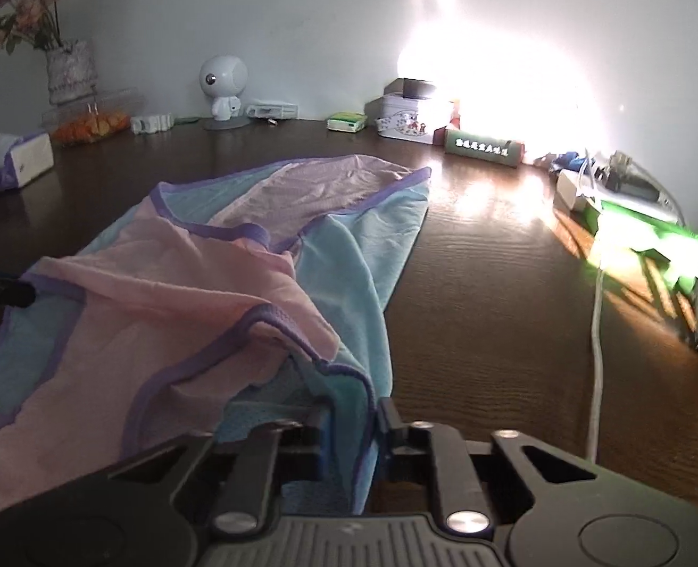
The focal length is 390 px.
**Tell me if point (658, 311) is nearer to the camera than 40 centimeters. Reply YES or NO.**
YES

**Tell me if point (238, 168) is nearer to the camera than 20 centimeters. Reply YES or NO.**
NO

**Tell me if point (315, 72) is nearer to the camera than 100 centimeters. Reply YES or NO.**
YES

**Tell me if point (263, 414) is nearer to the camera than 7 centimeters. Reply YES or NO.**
NO

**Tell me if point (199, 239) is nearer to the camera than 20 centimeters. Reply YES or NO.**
NO

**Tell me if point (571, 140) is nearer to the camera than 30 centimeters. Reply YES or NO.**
NO

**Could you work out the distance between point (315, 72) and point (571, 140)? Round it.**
About 44 centimeters apart.

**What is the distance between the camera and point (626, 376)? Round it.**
About 19 centimeters from the camera.

